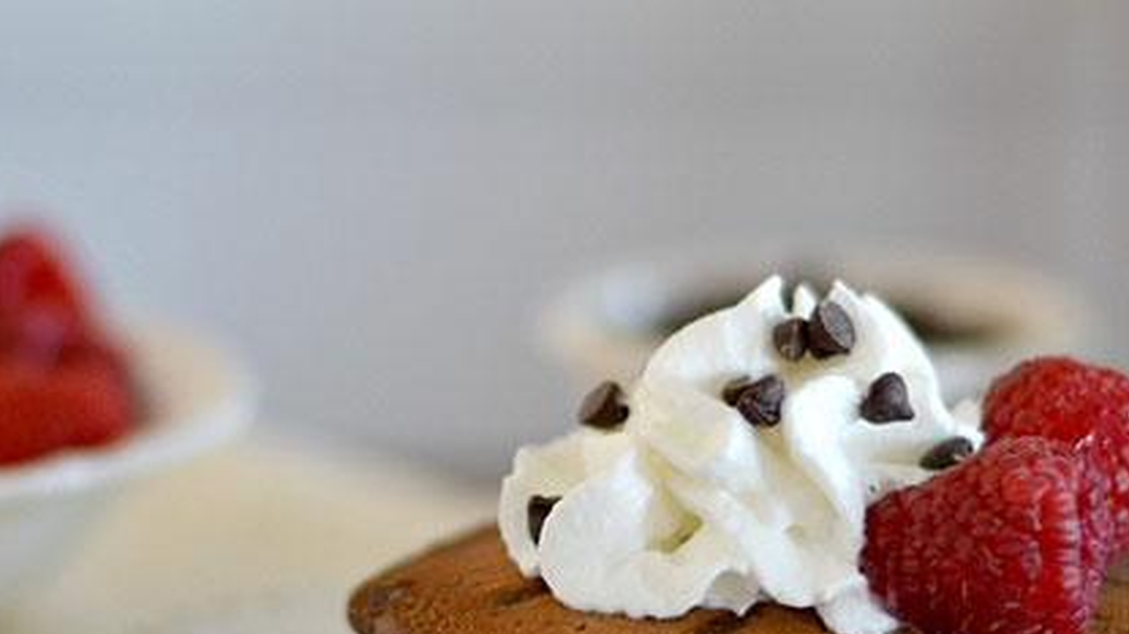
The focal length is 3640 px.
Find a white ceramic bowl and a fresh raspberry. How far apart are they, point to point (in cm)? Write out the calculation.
White ceramic bowl: at (904, 278), depth ≈ 63.6 cm
Fresh raspberry: at (991, 548), depth ≈ 38.4 cm
Gap in the image plane ≈ 5.5 cm
Depth gap = 63.6 − 38.4 = 25.2 cm
Total distance = √(gap in the image plane² + depth gap²) = √(5.5² + 25.2²) = 25.8 cm
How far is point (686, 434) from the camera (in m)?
0.41
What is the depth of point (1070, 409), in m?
0.41
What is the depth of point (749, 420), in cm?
40.4
